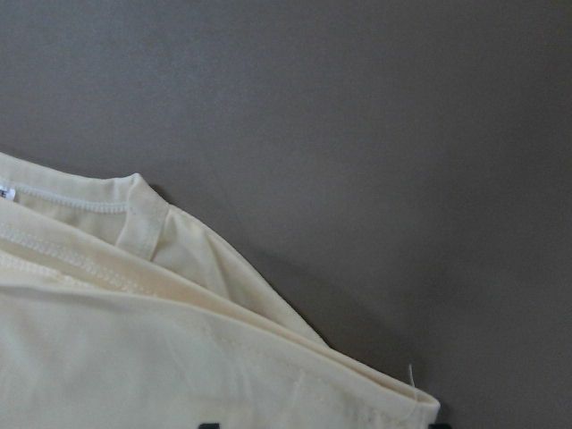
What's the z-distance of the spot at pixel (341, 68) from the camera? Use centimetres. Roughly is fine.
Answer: approximately 18 centimetres
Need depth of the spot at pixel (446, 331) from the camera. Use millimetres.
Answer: approximately 163 millimetres
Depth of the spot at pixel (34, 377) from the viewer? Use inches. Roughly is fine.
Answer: approximately 8 inches
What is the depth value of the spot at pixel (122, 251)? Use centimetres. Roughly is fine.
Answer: approximately 19 centimetres
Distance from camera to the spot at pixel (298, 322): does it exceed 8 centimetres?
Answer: yes
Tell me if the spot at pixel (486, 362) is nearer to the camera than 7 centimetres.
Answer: no
